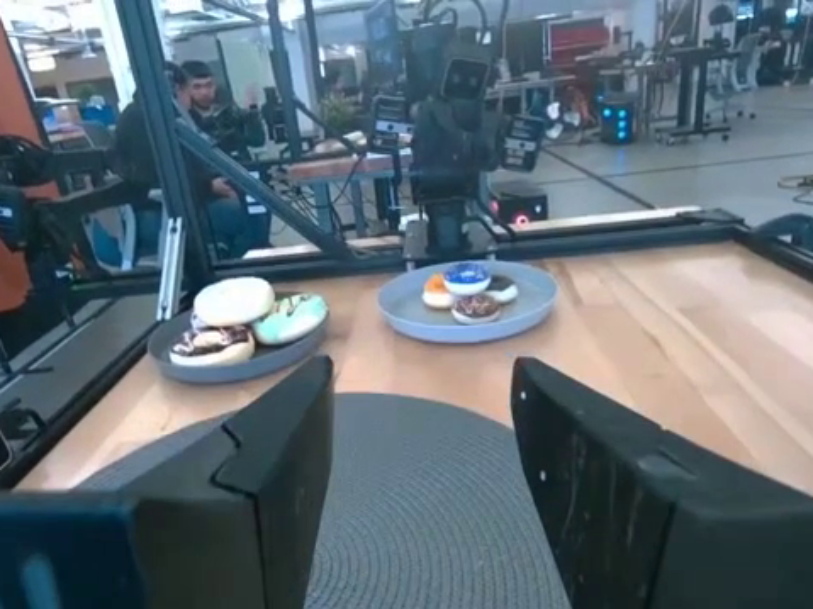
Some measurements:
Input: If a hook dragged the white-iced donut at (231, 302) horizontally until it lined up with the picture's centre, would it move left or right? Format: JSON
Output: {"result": "right"}
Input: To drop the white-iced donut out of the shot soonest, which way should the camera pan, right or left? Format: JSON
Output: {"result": "right"}
